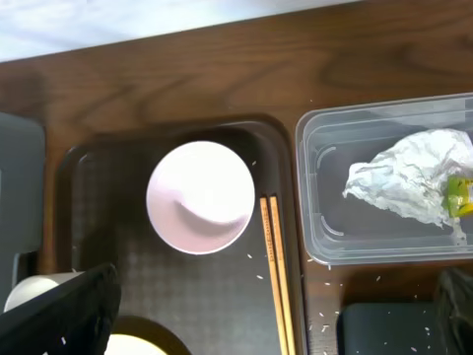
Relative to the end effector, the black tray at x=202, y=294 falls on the left.
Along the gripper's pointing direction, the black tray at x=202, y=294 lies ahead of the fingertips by 21.0cm.
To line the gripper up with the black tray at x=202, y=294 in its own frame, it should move 8.4cm to the left and 21.1cm down.
